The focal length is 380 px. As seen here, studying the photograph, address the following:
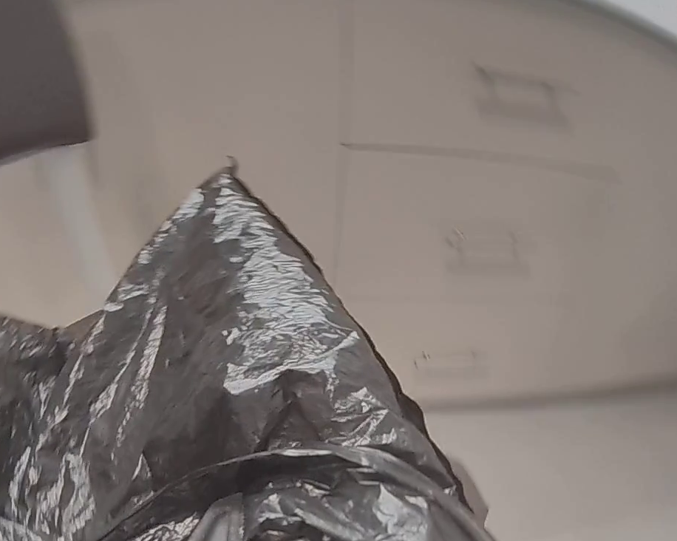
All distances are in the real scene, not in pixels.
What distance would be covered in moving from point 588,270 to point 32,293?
0.93 metres

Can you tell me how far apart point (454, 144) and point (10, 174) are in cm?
59.8

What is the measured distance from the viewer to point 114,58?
0.37 meters

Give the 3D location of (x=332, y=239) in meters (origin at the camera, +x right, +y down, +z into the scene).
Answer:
(-0.007, -0.044, 0.538)

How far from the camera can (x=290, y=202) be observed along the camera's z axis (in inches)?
19.74

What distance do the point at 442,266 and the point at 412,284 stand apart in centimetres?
5.2

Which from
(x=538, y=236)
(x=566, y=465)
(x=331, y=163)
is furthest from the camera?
(x=566, y=465)

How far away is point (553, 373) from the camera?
761 mm

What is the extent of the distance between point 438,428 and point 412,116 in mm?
639

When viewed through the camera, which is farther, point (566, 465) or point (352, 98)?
point (566, 465)

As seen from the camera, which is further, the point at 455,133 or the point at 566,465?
the point at 566,465

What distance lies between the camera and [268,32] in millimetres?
395

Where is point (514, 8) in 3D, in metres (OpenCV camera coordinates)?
(0.229, -0.318, 0.423)

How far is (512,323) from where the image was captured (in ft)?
2.20

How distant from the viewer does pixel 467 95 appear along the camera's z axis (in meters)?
0.47

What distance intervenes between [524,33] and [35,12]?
523 mm

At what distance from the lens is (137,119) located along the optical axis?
0.41 meters

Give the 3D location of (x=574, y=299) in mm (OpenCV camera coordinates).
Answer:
(429, 44, 666)

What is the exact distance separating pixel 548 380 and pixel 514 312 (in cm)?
23.2

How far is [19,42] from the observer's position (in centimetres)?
20.0

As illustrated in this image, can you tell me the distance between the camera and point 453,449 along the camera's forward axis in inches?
29.95

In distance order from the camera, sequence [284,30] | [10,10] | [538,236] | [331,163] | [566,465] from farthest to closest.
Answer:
[566,465], [538,236], [331,163], [284,30], [10,10]
